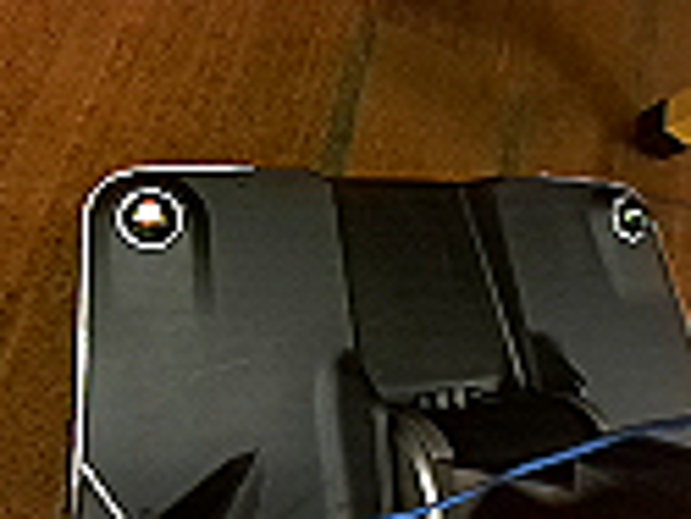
I want to know how far the brown wooden floor @ (8, 146) is from the point at (456, 69). Answer: 0.740 meters
Can you see whether the point at (456, 69) or the brown wooden floor @ (8, 146) is farther from the camera? Answer: the point at (456, 69)
Give the depth of the point at (638, 438) relative to the camera. Answer: 0.309 meters
